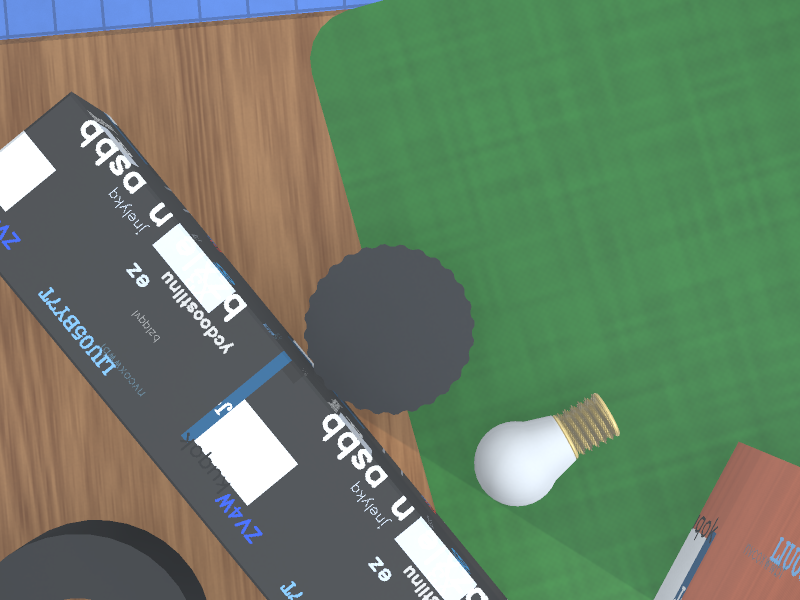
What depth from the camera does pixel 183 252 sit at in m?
0.277

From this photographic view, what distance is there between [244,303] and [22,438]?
0.088 m

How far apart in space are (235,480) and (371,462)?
0.035 meters

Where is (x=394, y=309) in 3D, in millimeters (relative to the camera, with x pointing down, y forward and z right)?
(3, 296, -1)

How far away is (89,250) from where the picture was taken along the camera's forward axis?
0.277 meters

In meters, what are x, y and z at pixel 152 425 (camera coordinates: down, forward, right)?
(0.032, 0.277, -0.063)

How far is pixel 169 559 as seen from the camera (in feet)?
1.004

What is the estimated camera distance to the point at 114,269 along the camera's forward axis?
27.7 centimetres

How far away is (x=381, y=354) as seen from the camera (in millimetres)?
296

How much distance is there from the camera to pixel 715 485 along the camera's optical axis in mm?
314

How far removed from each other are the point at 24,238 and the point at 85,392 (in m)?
0.058

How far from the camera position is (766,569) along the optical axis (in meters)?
0.255

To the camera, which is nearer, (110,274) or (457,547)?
(110,274)

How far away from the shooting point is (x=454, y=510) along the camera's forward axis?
12.41 inches

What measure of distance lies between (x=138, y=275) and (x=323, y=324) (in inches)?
2.01

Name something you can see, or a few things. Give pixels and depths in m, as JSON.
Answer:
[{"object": "bulb", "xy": [539, 451], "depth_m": 0.294}]

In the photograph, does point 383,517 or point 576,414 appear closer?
point 383,517

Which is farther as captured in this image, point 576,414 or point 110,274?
point 576,414
